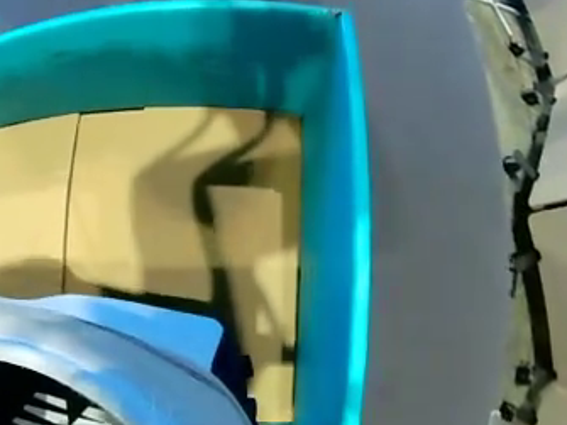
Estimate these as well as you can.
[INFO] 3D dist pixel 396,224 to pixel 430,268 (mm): 55
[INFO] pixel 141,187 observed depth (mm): 297
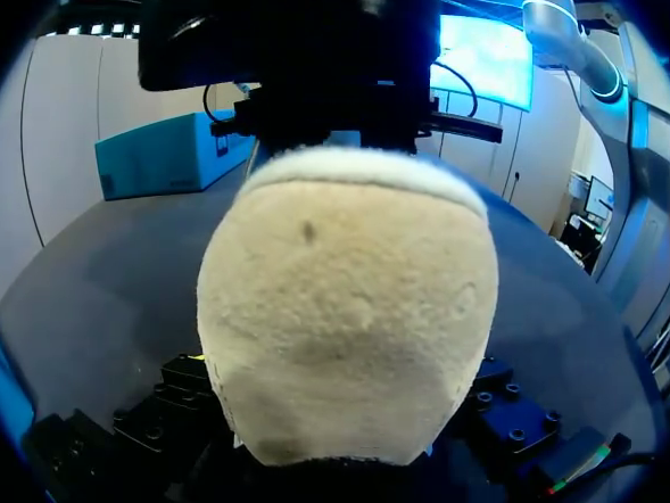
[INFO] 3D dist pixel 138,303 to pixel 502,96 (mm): 1868
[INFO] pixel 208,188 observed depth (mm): 384
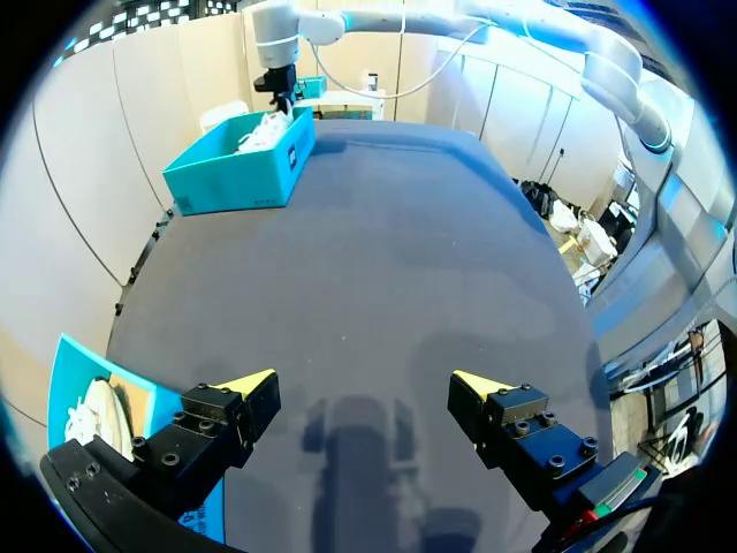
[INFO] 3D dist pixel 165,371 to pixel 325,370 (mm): 264
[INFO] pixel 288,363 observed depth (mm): 297
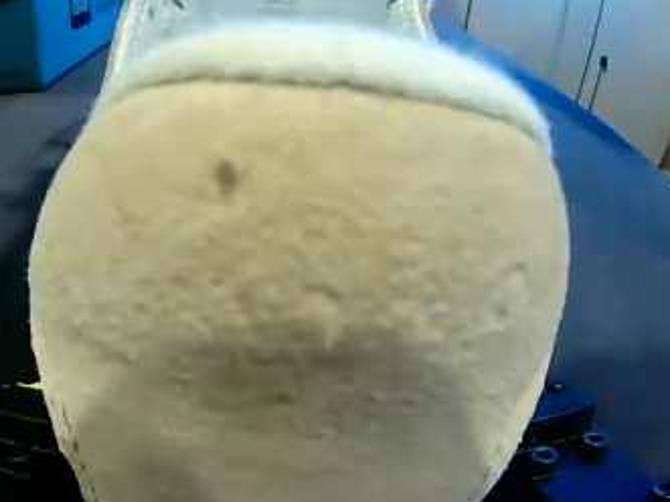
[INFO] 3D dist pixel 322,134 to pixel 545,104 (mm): 527
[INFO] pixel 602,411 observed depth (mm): 142
